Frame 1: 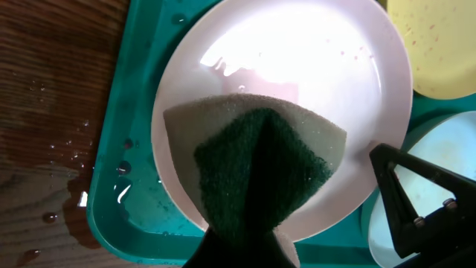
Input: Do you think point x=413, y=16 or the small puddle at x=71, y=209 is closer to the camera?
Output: the small puddle at x=71, y=209
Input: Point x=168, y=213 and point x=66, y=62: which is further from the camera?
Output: point x=168, y=213
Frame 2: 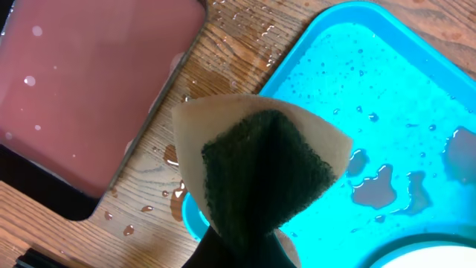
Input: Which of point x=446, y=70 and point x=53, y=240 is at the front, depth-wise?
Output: point x=446, y=70
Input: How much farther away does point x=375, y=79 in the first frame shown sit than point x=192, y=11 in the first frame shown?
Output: 1.6 in
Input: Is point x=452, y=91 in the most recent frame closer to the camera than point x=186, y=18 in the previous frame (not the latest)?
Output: nope
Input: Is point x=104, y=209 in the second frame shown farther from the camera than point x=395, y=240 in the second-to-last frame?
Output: yep
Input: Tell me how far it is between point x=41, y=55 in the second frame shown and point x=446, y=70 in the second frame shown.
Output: 15.8 in
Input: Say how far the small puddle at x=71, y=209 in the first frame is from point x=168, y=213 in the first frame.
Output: 2.5 in
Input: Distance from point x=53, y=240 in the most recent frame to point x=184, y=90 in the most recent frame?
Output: 10.7 in
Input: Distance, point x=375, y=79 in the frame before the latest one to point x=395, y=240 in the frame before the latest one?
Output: 4.6 in
